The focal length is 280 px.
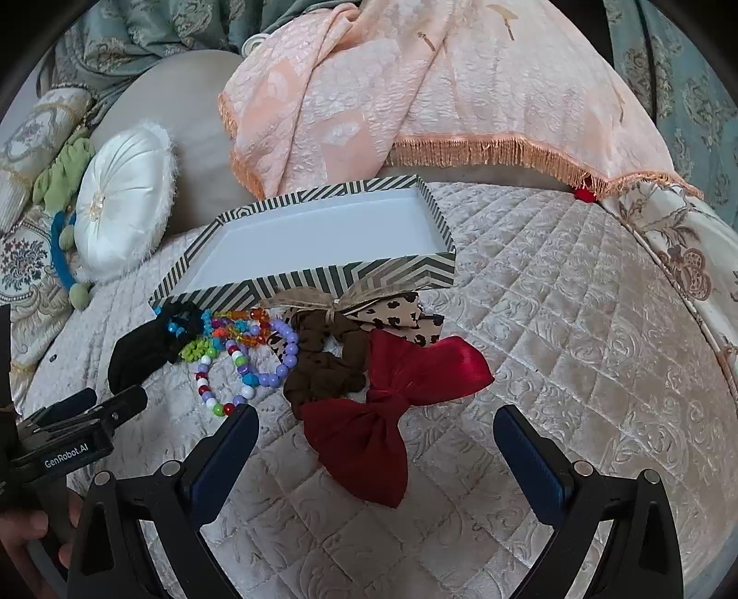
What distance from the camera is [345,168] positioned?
16.98 inches

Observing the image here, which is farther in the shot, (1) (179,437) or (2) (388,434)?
(1) (179,437)

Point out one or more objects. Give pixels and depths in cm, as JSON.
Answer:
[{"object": "leopard bow", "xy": [401, 317], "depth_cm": 17.7}, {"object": "red bow", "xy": [392, 414], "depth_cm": 14.5}, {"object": "peach fringed throw", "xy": [438, 92], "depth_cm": 33.0}, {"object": "brown scrunchie", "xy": [327, 364], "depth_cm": 17.5}]

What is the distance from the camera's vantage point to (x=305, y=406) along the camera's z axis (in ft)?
0.467

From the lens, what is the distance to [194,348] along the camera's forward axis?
8.82 inches

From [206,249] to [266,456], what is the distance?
346mm

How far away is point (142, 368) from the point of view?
0.204m

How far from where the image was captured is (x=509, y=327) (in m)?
0.201

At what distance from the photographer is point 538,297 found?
0.218 m

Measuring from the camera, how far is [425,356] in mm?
165

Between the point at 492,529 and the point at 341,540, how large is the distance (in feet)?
0.250

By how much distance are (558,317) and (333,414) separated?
7.50 inches

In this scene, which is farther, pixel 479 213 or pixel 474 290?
pixel 479 213

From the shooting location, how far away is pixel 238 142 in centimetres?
39.9

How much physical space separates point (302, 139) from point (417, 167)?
0.703ft

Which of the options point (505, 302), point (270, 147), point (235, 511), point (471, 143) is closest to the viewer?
point (235, 511)

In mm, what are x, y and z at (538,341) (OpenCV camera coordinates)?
(123, 10, 185)

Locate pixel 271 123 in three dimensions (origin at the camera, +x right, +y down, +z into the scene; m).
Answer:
(-0.178, -0.365, 0.388)
